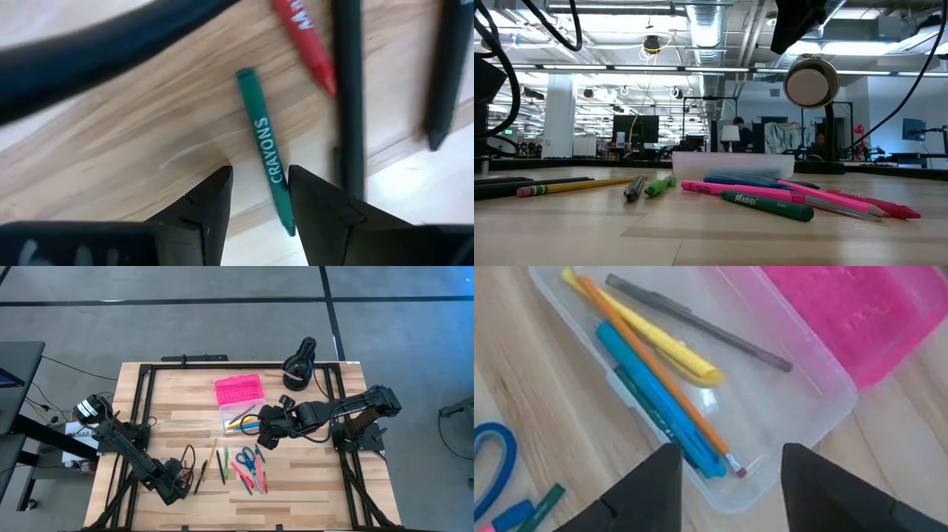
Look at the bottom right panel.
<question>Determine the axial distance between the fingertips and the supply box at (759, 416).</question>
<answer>roughly 208 millimeters</answer>
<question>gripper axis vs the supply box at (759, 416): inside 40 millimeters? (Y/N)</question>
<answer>N</answer>
